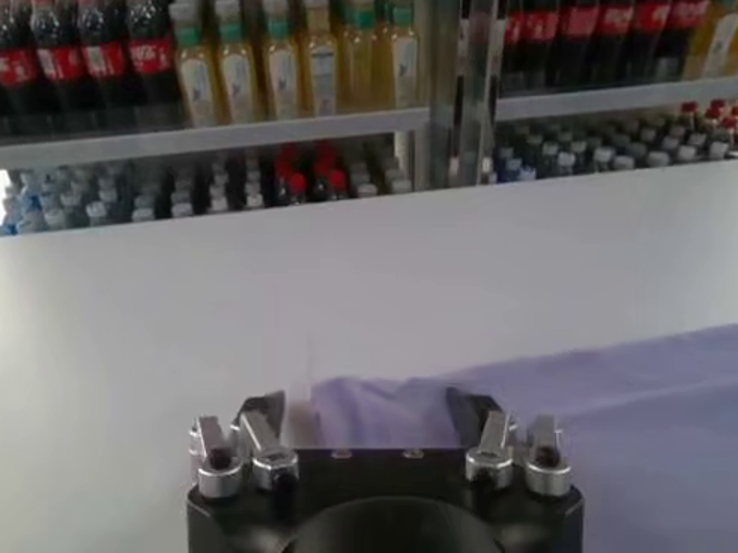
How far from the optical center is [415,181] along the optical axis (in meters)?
1.02

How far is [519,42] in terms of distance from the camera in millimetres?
906

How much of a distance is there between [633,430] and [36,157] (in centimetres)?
93.7

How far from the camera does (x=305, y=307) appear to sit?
0.979 ft

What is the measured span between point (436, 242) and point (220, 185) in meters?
0.75

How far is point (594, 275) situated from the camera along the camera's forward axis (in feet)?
1.07

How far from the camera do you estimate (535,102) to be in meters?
0.94

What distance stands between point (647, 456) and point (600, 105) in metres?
0.92

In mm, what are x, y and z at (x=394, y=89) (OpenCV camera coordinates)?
(45, -338, 899)

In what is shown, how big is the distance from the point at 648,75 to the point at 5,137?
119.4 centimetres

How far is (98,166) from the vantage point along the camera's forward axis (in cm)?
105.3

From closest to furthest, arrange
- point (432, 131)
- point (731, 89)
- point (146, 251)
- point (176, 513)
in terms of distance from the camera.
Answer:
point (176, 513) → point (146, 251) → point (432, 131) → point (731, 89)

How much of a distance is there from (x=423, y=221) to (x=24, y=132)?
2.570 feet

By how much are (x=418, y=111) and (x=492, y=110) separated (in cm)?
13.0

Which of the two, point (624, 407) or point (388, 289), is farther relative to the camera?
point (388, 289)

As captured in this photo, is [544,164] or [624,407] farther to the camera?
[544,164]

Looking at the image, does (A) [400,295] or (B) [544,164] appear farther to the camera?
(B) [544,164]

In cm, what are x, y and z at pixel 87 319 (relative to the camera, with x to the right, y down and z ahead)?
(-17.1, 2.6, 28.8)

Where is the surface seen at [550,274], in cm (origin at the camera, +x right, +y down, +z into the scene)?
(11.7, -0.1, 32.5)

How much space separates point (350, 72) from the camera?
34.52 inches

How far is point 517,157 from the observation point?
113.5 centimetres

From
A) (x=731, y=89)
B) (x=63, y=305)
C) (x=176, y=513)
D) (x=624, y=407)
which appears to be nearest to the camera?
(x=176, y=513)

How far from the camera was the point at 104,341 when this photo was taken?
27.1cm
